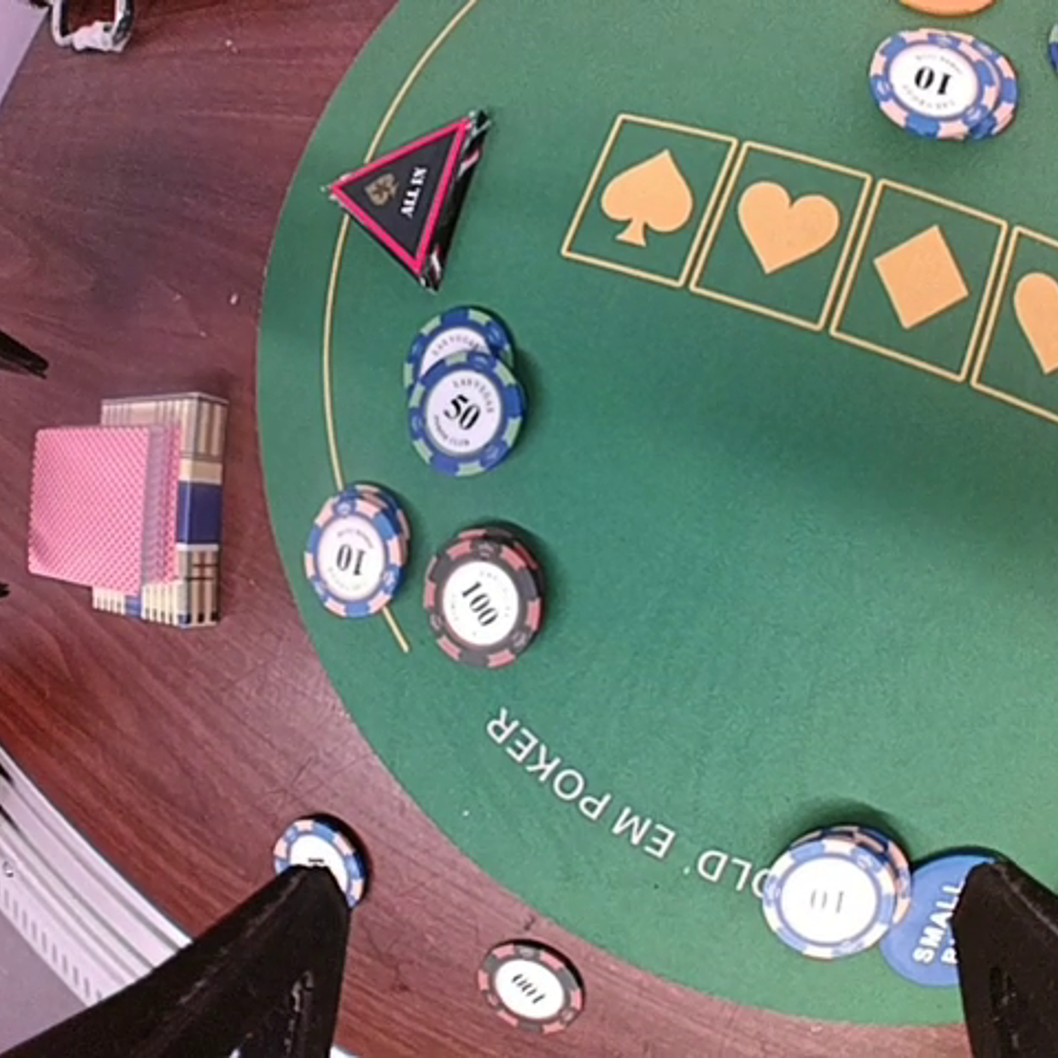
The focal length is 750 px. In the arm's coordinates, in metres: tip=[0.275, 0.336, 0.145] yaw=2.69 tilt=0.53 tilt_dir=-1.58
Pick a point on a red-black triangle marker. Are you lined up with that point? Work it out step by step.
Red-black triangle marker: pixel (404, 197)
Spot straight below the gripper: (755, 730)
Gap right in the picture ≈ -0.113 m
Gap up in the picture ≈ 0.180 m
Picture right, in the arm's axes = (cos(yaw), sin(yaw)) = (cos(2.69), sin(2.69)) = (-0.900, 0.436)
Picture up, in the arm's axes = (-sin(yaw), cos(yaw)) = (-0.436, -0.900)
Move = gap right × picture right + gap up × picture up = -0.113 × (-0.900, 0.436) + 0.180 × (-0.436, -0.900) = (0.023, -0.211) m
Goal = tip + move = (0.275, 0.336) + (0.023, -0.211) = (0.298, 0.125) m
Distance to move = √(0.023² + (-0.211)²) = 0.212 m
Lined up (within 0.02 m)? 0.212 ≥ 0.02, so no
